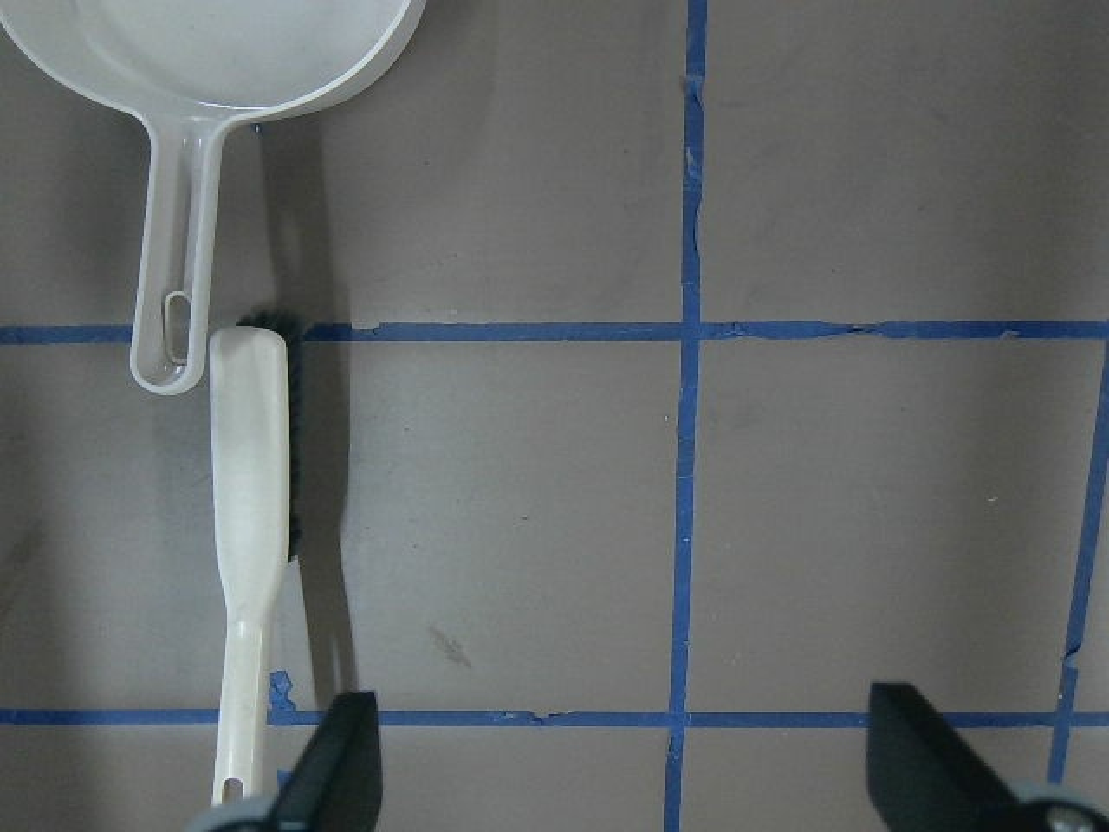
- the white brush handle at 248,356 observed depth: 40.3cm
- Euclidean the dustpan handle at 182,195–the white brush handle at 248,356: 8.1cm
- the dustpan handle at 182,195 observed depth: 37.6cm
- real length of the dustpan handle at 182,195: 13.0cm
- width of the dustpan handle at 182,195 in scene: 3.0cm
